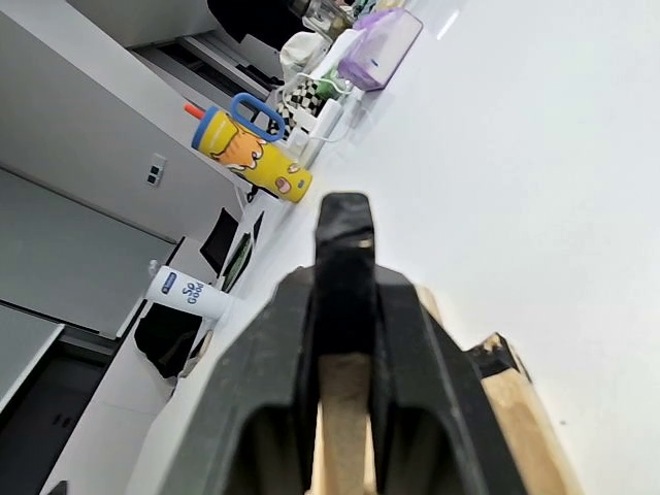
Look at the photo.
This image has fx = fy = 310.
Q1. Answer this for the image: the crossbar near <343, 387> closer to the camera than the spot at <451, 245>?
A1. Yes.

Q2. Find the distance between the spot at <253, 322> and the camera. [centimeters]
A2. 7.2 centimeters.

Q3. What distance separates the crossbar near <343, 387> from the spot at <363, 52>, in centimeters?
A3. 48.2 centimeters.

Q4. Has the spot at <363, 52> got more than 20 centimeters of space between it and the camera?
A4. Yes.

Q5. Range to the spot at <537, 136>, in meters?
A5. 0.164 meters.

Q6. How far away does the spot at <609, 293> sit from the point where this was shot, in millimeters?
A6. 104 millimeters.

